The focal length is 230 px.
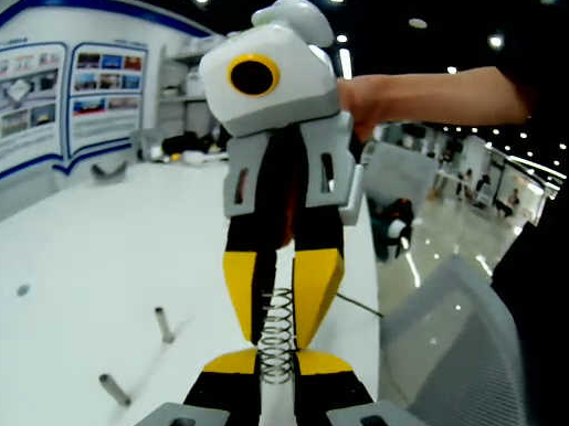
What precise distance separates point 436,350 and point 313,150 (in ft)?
0.977

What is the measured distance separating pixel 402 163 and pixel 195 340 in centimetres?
129.4

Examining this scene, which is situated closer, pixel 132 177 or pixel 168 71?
pixel 132 177

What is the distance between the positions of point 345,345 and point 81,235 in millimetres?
607

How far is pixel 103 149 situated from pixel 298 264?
253.2 centimetres

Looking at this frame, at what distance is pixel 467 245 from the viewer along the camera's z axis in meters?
2.609

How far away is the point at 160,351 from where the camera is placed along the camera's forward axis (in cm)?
22.0

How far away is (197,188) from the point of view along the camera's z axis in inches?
31.30

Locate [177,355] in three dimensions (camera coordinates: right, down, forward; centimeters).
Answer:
(-12.7, 16.9, 22.1)

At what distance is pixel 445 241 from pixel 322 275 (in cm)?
331.8

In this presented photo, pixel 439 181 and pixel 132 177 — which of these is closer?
pixel 132 177

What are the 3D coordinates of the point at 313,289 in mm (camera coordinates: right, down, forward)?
(13, 33, 97)

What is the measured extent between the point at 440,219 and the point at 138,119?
4621mm

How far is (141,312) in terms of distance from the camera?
0.268 metres

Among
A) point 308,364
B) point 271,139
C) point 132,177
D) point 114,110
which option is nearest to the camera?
point 308,364

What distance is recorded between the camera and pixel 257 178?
13.5 centimetres

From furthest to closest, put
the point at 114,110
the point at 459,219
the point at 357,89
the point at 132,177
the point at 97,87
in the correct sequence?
the point at 459,219 → the point at 114,110 → the point at 97,87 → the point at 132,177 → the point at 357,89

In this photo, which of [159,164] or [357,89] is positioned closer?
[357,89]

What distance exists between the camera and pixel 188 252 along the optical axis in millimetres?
429

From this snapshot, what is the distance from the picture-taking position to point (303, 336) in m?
0.094

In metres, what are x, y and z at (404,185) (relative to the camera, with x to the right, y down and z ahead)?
(0.648, -0.159, 1.146)

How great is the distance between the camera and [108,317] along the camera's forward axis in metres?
0.241

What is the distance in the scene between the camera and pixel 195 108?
289.4cm
